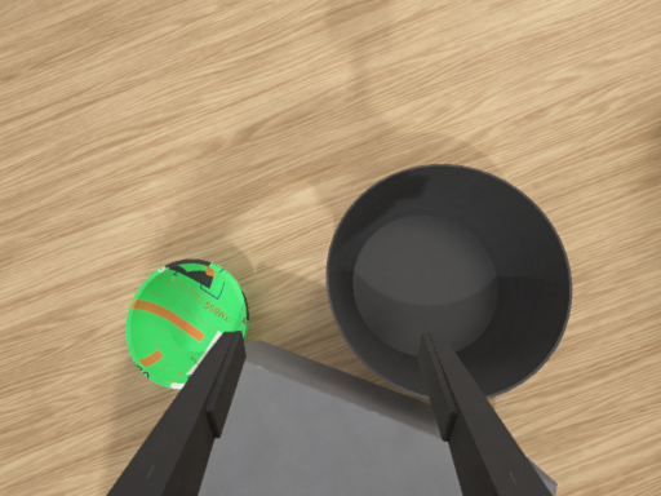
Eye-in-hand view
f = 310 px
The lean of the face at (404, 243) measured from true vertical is 90 degrees.
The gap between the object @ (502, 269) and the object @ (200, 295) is 7.1 cm.
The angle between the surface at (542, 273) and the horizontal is 83 degrees.
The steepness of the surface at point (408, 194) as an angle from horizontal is 76 degrees.
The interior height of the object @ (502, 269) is 6.4 cm.
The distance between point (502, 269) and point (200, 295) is 25.5 cm.
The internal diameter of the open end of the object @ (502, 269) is 14.6 cm.
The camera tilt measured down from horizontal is 77 degrees.
